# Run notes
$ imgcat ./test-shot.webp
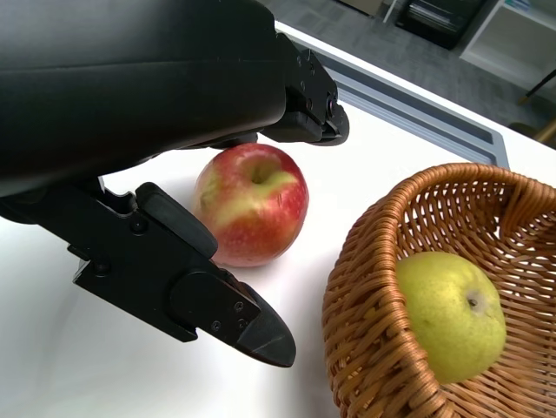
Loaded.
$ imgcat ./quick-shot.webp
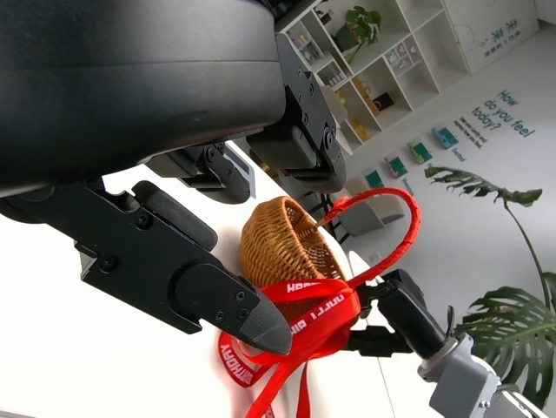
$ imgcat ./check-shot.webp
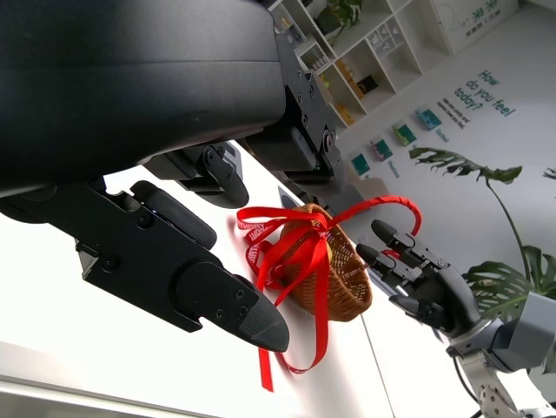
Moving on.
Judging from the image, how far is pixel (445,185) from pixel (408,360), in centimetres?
262 cm.
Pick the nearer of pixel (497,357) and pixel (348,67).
Pixel (497,357).
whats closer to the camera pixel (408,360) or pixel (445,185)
Pixel (408,360).
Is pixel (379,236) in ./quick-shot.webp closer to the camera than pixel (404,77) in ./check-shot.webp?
Yes.
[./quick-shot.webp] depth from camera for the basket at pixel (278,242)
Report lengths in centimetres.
40 cm.
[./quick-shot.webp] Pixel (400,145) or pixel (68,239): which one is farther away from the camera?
Pixel (400,145).
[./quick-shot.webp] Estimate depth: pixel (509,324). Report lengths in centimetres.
136 cm.
